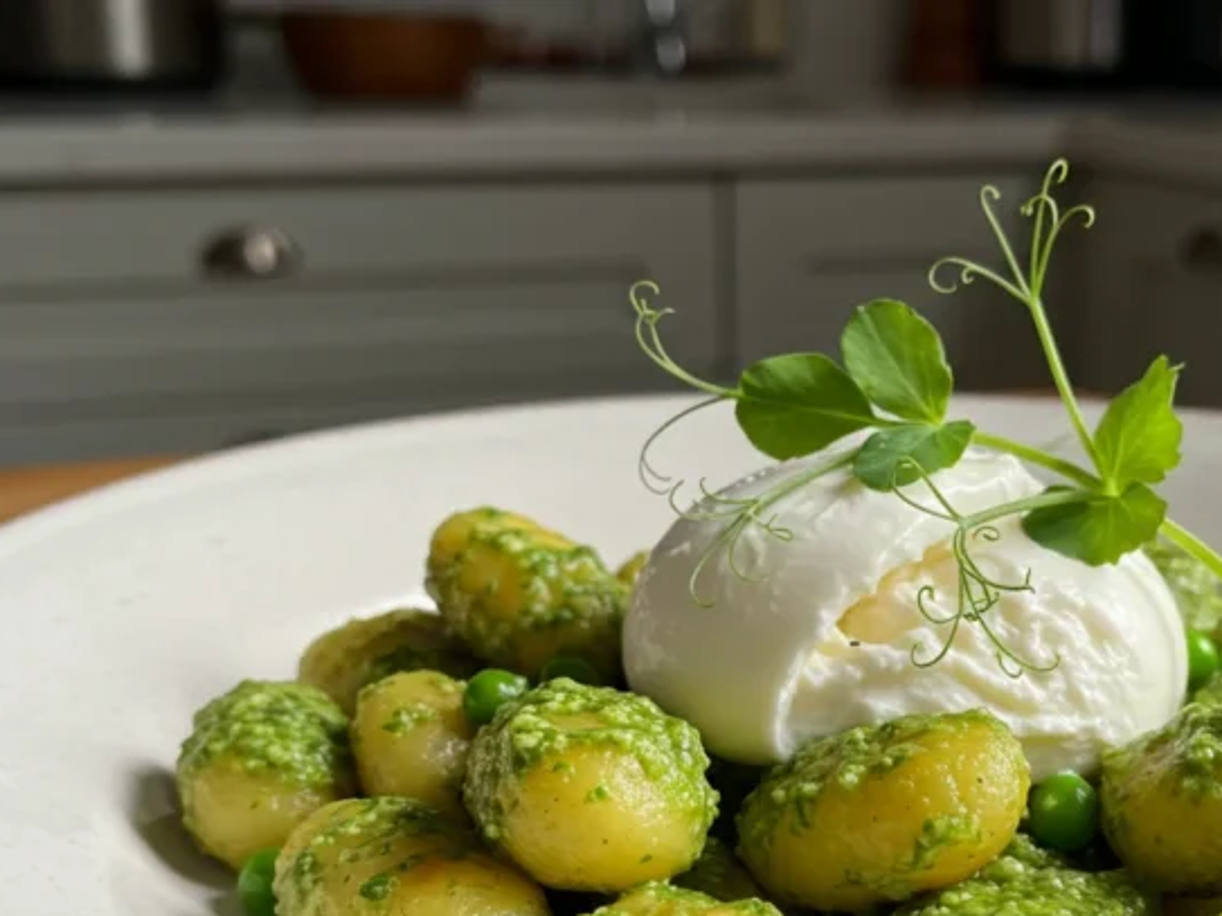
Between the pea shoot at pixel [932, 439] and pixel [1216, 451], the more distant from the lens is pixel [1216, 451].
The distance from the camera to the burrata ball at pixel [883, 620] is 407 millimetres.
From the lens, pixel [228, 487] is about 486 millimetres away.
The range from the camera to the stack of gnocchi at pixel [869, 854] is 358 millimetres.
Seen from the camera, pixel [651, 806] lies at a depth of 355 millimetres.
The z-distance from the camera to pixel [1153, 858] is 368 millimetres.
